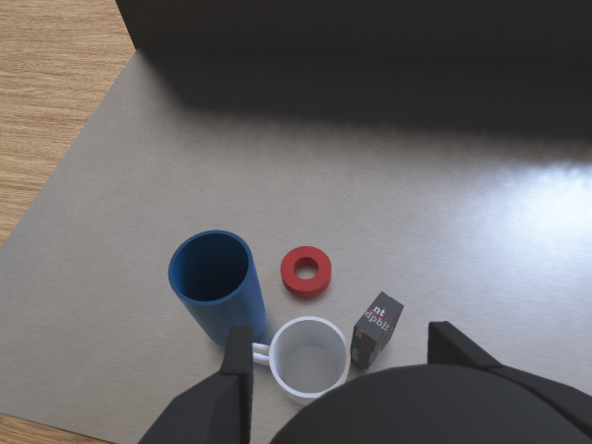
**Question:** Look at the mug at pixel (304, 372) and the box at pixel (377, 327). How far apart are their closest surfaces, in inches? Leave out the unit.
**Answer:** 0.3

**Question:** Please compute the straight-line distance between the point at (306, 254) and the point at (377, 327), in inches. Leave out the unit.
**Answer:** 6.4

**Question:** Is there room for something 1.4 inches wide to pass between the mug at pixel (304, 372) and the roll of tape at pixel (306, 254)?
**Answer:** yes

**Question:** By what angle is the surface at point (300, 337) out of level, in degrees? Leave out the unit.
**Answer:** 84

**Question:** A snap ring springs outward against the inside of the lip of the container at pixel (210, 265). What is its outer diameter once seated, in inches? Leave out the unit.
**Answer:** 2.9

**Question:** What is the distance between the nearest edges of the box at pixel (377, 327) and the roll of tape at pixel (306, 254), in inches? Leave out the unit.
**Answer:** 2.8

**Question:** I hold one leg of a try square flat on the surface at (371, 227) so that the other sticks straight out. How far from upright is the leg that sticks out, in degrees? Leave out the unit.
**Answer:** 0

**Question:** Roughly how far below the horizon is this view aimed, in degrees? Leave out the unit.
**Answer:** 55

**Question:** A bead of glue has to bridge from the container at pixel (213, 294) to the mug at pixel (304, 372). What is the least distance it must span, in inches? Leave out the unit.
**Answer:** 0.5

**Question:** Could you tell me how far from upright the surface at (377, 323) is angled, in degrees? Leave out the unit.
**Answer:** 90

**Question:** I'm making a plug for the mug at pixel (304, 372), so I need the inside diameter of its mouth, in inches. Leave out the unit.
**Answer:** 2.9

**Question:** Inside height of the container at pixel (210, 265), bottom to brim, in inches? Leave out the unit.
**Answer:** 5.0

